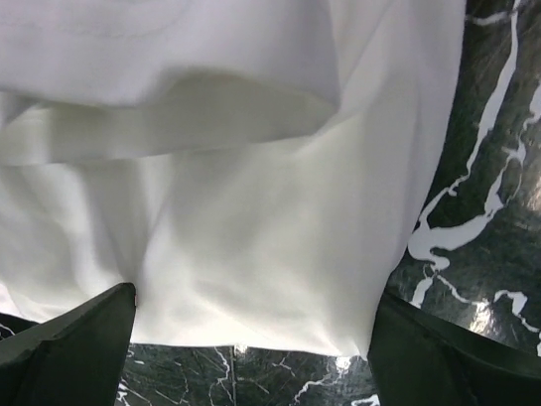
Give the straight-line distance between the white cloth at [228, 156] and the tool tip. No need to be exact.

2 in

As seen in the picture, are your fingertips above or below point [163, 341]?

above

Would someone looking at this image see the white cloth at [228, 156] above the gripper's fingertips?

yes

